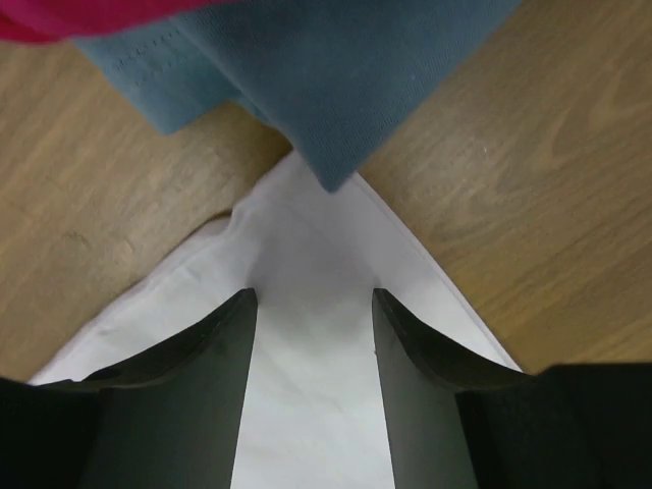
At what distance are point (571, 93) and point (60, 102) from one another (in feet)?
0.539

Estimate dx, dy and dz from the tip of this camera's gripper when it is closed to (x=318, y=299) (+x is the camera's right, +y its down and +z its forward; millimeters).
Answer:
(2, 1, 8)

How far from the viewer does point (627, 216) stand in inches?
5.81

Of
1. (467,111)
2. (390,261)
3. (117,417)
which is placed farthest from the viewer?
(390,261)

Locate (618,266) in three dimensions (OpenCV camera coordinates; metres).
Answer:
(0.115, 0.008, 0.156)

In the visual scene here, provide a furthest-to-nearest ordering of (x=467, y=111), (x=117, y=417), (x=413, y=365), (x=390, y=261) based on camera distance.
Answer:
(x=390, y=261) → (x=467, y=111) → (x=413, y=365) → (x=117, y=417)

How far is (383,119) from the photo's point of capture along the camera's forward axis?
10.0cm

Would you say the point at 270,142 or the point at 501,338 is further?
the point at 501,338

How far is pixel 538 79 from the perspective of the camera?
0.127 m

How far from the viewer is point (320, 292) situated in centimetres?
15.6

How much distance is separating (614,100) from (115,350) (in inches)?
8.13

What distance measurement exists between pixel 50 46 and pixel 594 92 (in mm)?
171

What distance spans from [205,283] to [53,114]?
75 mm

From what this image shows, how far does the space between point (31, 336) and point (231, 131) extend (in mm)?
119

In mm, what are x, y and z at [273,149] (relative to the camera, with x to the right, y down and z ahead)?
(-18, -33, 134)

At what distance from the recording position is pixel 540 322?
0.545 feet

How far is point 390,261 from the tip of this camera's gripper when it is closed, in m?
0.033

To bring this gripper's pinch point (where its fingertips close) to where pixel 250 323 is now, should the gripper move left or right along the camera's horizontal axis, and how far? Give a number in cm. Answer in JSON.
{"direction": "left", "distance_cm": 2.1}

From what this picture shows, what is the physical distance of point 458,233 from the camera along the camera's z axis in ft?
0.487

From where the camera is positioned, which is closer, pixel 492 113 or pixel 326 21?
pixel 326 21

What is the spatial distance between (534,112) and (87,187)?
0.153 metres

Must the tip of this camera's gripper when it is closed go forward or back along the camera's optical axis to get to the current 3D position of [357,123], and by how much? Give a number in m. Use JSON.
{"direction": "back", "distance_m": 0.050}

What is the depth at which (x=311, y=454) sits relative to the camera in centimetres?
19.3

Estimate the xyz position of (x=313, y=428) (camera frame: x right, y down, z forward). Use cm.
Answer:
(-0.7, 8.5, 18.5)

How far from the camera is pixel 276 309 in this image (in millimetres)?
159

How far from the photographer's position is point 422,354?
0.284ft

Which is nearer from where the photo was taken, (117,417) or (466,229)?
(117,417)
